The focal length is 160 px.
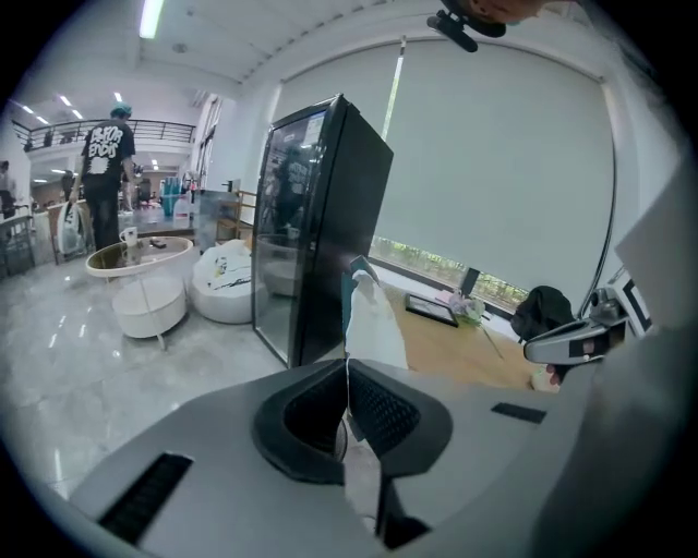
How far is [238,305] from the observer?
0.78 metres

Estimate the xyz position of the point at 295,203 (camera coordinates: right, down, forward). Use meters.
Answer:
(-0.151, -0.233, 0.459)

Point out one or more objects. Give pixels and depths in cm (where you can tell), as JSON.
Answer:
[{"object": "trash", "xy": [372, 318]}, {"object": "tall black cabinet", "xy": [315, 228], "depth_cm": 45.0}]

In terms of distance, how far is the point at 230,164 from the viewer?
7.279 ft

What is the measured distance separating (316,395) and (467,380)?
1.251ft

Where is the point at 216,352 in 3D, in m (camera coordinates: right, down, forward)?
(-0.615, 0.348, 0.634)

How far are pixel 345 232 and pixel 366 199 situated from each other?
0.535 feet

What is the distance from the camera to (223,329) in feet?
2.53

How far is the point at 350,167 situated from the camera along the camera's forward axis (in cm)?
45.1

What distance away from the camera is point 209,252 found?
1112 mm

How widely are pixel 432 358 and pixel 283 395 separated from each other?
0.38m

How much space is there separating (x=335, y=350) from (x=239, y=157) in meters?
3.17

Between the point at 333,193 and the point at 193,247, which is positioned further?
the point at 193,247

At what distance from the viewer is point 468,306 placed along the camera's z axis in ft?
1.81

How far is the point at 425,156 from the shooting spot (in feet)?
2.84

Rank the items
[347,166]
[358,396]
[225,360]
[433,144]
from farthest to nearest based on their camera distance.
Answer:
[433,144] > [225,360] > [347,166] > [358,396]

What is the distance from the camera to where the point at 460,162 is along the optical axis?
2.510 ft

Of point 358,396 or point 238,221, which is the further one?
point 238,221
